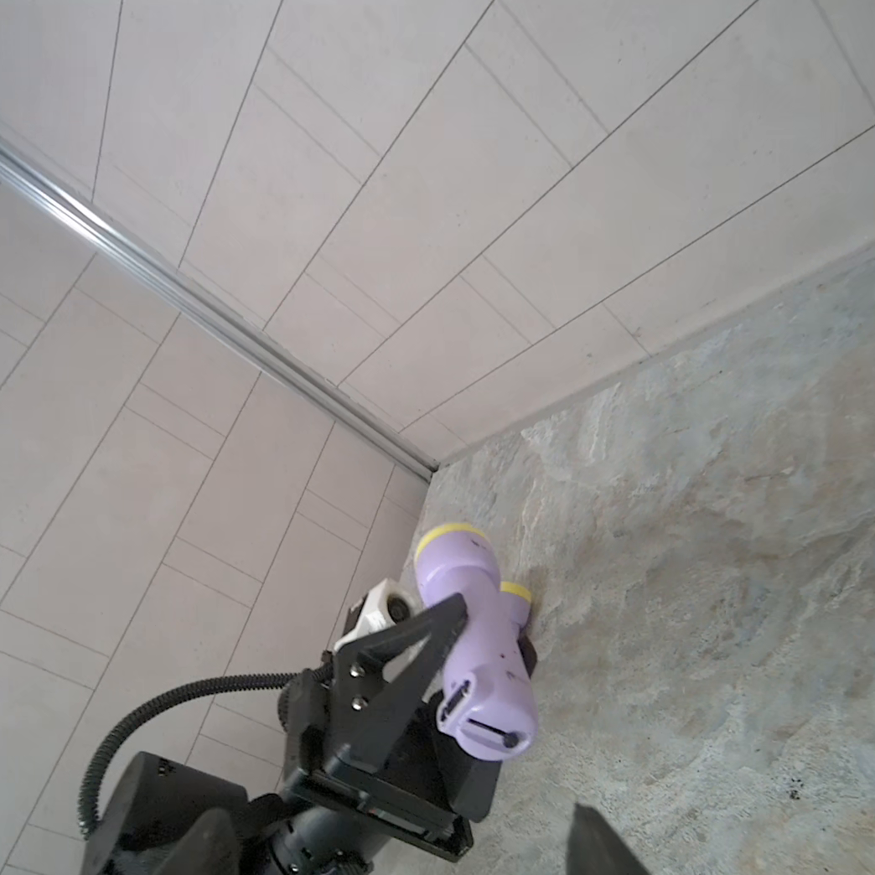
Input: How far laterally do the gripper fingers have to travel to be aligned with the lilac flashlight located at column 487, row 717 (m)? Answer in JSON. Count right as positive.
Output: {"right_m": 0.038}
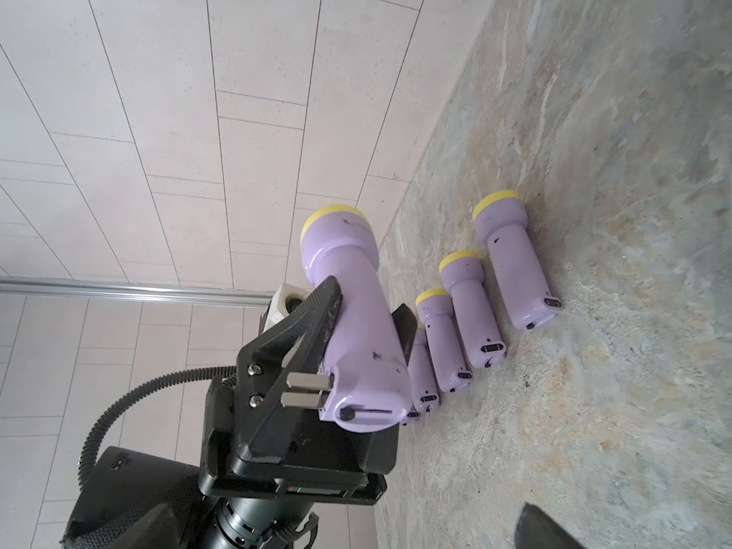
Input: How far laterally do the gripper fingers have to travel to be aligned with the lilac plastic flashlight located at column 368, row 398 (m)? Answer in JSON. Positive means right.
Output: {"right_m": 0.011}
